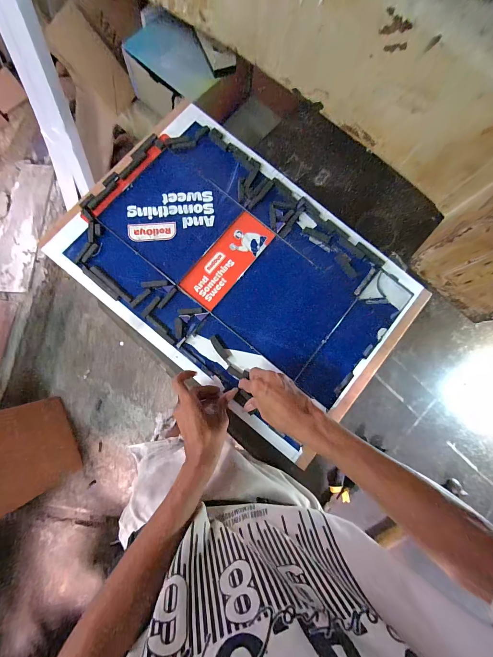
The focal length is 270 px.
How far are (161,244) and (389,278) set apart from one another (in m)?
0.447

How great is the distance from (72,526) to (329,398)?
1.340 meters

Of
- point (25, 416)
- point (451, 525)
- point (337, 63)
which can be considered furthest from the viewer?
point (25, 416)

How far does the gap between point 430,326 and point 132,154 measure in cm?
68.2

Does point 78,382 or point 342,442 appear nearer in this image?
point 342,442

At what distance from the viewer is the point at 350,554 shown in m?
0.312

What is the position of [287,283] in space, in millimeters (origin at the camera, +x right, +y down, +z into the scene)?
(80, -88, 527)

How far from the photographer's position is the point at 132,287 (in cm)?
49.3

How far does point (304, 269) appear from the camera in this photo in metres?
0.531

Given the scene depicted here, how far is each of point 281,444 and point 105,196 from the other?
563 millimetres

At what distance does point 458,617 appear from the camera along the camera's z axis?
23.4 cm

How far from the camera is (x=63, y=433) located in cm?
119.2

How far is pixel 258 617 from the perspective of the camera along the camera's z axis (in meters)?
0.210

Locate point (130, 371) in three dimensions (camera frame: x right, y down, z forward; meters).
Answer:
(-0.544, 0.204, 1.276)

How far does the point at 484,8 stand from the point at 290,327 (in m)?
0.418

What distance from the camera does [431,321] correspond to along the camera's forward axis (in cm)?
54.5

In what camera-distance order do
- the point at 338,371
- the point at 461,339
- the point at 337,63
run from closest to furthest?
the point at 337,63
the point at 338,371
the point at 461,339

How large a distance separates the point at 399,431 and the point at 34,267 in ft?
4.734

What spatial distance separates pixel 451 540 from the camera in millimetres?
272

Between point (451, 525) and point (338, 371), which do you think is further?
point (338, 371)

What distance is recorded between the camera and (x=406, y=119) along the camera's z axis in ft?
1.072

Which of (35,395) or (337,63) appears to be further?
(35,395)

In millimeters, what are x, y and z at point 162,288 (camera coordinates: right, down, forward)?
(-154, -74, 501)
